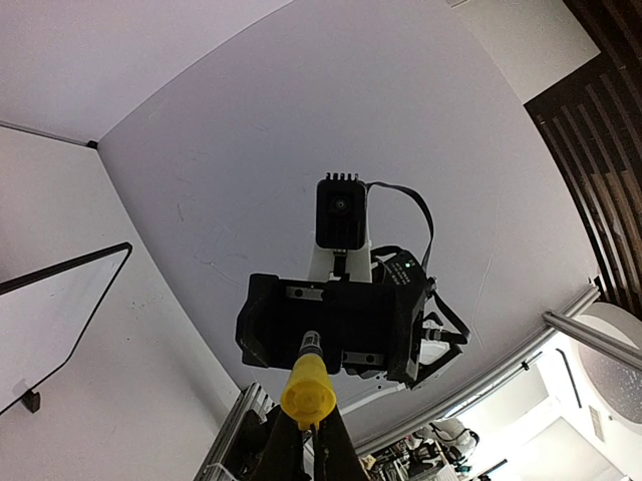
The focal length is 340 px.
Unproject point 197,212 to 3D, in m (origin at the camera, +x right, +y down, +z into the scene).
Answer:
(-0.273, -0.051, 0.778)

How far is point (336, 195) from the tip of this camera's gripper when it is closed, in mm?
169

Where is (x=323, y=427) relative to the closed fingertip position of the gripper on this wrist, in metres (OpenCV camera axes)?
(0.002, -0.004, -0.019)

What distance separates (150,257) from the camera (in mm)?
751

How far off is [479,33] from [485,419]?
4373 mm

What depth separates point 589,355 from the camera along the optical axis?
7.993 ft

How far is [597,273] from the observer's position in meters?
0.69

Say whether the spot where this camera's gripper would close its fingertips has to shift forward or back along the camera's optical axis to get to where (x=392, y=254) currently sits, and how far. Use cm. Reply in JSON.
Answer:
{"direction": "forward", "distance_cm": 23.9}

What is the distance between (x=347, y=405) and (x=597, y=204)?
2280 millimetres

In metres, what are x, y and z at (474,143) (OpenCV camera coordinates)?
(0.380, -0.212, 0.719)

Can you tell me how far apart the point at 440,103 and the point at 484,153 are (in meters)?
0.15

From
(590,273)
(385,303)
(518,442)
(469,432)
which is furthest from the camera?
(518,442)

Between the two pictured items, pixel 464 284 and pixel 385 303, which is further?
pixel 464 284

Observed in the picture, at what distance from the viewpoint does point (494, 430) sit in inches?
142.27

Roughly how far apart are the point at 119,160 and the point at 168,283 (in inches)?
13.80

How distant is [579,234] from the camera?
698 millimetres

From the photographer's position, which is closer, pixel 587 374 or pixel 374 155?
pixel 374 155

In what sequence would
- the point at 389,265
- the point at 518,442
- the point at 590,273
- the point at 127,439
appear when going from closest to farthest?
the point at 389,265
the point at 127,439
the point at 590,273
the point at 518,442

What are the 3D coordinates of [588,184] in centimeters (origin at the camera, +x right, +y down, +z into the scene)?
(187.8, -33.7, 178.3)

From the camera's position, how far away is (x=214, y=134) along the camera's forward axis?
77.1 cm

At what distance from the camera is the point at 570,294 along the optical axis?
2.311ft

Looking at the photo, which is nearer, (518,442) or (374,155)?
(374,155)

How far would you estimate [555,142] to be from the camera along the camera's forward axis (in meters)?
1.90

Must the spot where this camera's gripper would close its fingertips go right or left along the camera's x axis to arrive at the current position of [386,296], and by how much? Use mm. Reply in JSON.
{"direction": "right", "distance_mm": 48}

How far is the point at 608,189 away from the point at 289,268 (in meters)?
2.20

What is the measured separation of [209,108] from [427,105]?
0.52 metres

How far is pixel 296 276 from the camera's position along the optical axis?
29.99 inches
